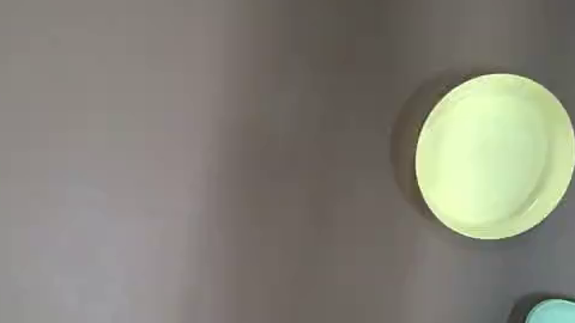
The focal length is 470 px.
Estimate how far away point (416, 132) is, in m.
0.532
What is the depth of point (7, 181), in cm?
52.0
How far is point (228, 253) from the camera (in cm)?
53.9
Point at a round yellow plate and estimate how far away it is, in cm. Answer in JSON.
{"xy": [497, 141], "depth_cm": 53.2}
